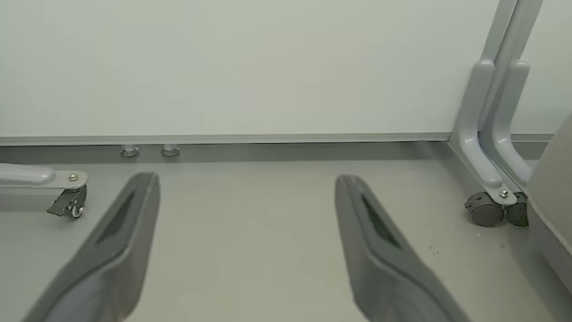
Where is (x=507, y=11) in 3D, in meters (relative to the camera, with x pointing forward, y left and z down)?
(0.813, -0.383, -0.261)

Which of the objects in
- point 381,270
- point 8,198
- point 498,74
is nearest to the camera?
point 381,270

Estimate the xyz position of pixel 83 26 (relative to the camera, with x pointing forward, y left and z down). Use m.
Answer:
(0.709, 0.338, -0.226)

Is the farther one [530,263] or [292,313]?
[530,263]

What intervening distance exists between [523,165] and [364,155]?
296 mm

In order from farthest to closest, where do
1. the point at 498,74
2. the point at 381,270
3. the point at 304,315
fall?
the point at 498,74
the point at 304,315
the point at 381,270

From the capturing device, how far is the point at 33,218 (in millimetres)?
749

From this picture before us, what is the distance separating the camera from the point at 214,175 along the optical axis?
89.2cm

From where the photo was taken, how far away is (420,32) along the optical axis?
0.81 metres

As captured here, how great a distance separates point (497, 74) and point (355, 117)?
0.27 metres

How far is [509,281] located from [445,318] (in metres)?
0.75

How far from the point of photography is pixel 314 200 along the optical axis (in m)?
0.86

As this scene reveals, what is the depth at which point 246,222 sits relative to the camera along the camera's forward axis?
2.594 ft

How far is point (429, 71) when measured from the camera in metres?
0.86

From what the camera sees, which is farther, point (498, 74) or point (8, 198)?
point (498, 74)

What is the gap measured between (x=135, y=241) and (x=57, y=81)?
2.573 ft

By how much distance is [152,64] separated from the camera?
76.5cm

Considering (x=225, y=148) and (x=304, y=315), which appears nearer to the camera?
(x=304, y=315)

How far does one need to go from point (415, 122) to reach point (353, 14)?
26.6 centimetres

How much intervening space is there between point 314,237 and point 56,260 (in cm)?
43.2

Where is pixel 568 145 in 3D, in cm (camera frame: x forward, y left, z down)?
(65.2, -38.9, -2.2)

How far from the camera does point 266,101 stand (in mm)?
842

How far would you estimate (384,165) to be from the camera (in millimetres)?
963
